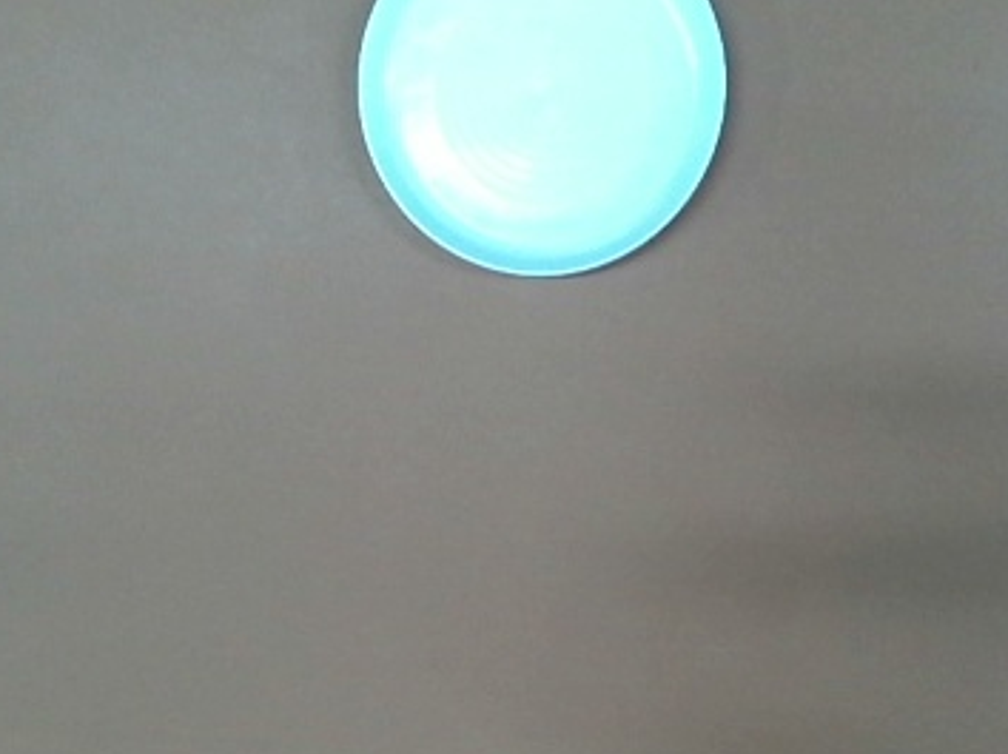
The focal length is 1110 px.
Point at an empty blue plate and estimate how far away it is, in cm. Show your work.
Position in the image: (545, 86)
Endpoints: (357, 85), (727, 85)
Size in pixels = 727 - 357 = 370 px
Actual size ≈ 18.7 cm
Distance from the camera = focal length · actual size / size in pixels = 1110 · 18.7 / 370 = 56.1 cm
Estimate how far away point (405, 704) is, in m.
0.64
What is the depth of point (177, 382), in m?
0.61
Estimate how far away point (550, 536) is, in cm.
61.6
